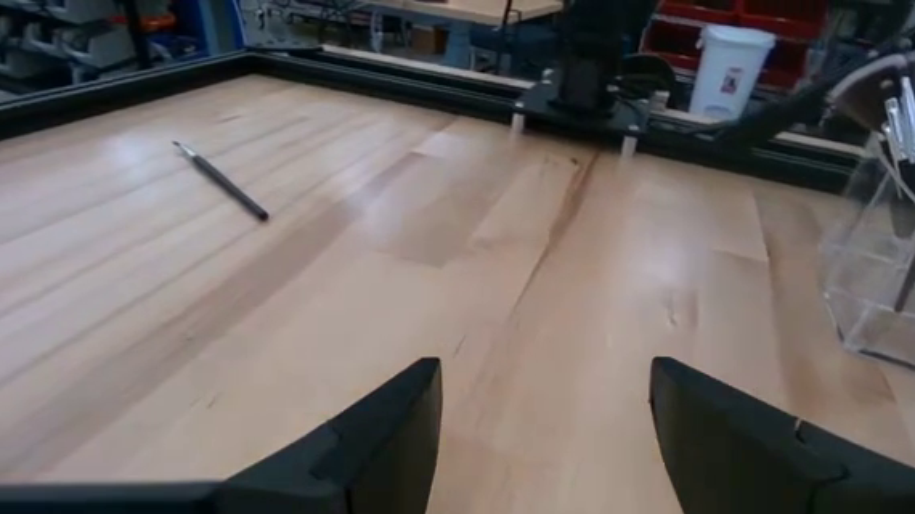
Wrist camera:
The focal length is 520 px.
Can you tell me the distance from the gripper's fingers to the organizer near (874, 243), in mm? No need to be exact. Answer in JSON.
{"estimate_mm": 258}
